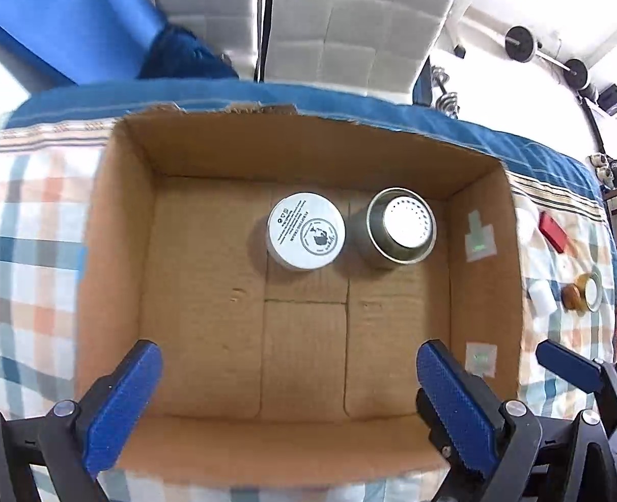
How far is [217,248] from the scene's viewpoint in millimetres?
304

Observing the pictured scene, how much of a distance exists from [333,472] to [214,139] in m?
0.30

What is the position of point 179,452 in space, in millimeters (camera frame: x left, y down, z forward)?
(104, 169, 205)

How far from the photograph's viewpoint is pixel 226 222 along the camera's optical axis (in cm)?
31.0

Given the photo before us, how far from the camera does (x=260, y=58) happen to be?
68.7cm

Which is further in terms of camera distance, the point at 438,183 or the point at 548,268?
the point at 548,268

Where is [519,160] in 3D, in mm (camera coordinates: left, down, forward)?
(-332, -140, 394)

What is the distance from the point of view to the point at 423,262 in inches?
13.48

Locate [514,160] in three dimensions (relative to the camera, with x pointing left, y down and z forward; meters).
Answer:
(-0.320, -0.138, 0.393)

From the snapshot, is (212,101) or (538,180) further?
(538,180)

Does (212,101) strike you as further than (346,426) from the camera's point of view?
Yes

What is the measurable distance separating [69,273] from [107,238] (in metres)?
0.12

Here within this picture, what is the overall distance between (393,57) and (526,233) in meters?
0.53

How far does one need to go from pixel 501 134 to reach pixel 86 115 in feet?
1.98

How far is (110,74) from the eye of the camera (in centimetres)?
46.4

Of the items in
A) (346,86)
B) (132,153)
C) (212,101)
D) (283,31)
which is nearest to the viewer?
(132,153)

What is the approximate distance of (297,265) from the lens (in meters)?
0.28

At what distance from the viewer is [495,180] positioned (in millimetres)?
279

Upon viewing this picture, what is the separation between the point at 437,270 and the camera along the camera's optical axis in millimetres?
344

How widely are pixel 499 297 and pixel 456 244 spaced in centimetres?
9.4

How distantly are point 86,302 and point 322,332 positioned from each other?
0.725 feet

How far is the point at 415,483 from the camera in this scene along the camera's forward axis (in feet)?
0.96

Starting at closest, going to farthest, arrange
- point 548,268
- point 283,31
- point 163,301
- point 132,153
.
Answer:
point 132,153
point 163,301
point 548,268
point 283,31
